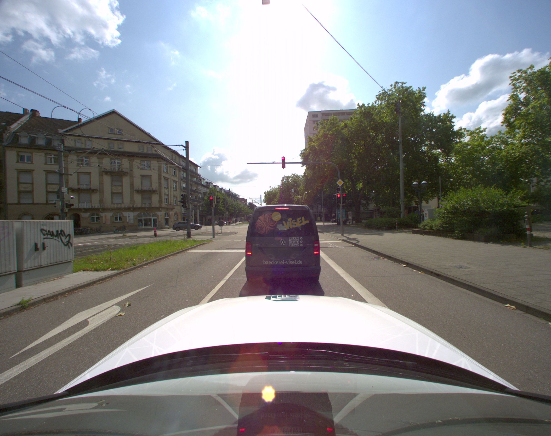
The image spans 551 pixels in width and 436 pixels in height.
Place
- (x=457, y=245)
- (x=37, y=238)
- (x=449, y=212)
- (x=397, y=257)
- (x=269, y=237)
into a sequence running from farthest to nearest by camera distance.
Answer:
(x=449, y=212), (x=457, y=245), (x=397, y=257), (x=37, y=238), (x=269, y=237)

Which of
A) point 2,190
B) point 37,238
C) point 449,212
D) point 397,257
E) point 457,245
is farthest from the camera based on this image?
point 2,190

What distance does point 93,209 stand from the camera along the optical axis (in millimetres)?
39274

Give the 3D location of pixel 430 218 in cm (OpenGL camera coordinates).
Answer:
(995, -10, -1356)

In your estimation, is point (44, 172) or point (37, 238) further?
point (44, 172)

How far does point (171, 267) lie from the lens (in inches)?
257

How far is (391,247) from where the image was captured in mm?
8813

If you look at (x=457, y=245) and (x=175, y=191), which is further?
(x=175, y=191)

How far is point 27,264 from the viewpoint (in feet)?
14.9

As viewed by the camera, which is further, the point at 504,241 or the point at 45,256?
the point at 504,241

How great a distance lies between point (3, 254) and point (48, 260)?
0.88 metres

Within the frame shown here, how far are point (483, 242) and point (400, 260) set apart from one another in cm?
507

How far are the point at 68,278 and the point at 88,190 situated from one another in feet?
154

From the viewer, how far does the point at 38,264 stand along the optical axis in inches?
186

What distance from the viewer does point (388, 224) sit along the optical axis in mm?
17349

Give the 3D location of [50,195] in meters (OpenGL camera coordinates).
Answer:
(-41.85, 3.79, -37.64)

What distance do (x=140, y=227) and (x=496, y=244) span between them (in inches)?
2033

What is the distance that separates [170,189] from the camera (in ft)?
159

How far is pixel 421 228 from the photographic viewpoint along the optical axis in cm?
1327

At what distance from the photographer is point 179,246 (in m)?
9.87

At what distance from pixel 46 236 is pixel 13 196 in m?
50.8

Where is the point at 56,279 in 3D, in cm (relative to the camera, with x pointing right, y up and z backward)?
(-537, -150, -498)

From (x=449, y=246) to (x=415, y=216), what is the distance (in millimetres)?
10700
